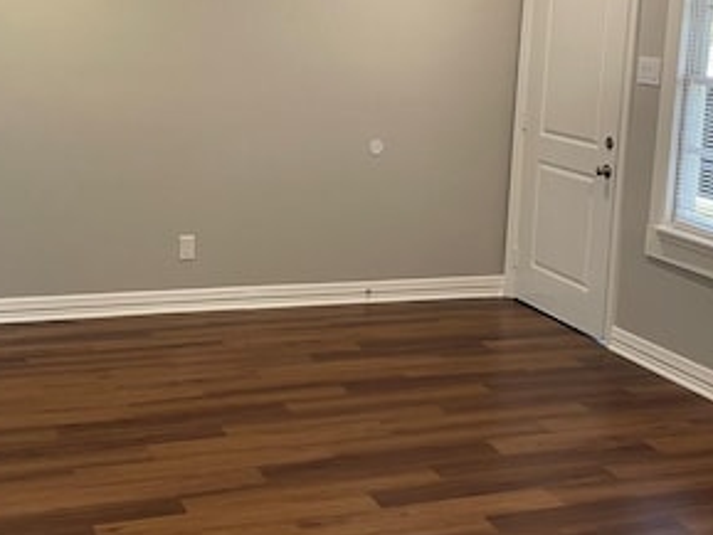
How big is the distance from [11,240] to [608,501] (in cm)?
309

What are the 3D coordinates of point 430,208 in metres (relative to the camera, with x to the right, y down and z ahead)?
(0.40, -0.33, 6.32)

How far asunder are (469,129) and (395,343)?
140cm

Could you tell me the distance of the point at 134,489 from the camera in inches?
150

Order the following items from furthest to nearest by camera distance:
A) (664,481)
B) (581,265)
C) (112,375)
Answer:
(581,265)
(112,375)
(664,481)

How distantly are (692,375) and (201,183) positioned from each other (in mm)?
2508

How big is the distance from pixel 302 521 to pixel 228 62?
9.08 feet

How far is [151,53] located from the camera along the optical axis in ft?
18.2

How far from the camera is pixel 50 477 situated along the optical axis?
389cm

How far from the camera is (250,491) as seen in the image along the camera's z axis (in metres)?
3.86

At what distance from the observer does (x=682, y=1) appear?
16.7 ft

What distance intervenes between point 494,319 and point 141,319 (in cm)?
183

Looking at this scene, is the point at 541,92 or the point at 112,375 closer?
the point at 112,375

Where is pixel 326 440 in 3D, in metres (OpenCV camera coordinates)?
(-0.11, 0.64, 4.35)

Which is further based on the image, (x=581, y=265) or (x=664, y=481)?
(x=581, y=265)

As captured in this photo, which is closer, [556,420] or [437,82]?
[556,420]

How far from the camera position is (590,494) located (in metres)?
4.00

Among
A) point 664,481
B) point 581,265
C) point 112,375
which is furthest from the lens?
point 581,265

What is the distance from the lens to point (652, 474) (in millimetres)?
4198

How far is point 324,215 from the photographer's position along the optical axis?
608 cm

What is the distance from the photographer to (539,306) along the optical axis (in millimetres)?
6306

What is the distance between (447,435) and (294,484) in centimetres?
78

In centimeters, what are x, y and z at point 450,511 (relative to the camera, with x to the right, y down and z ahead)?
(30, 79, 381)
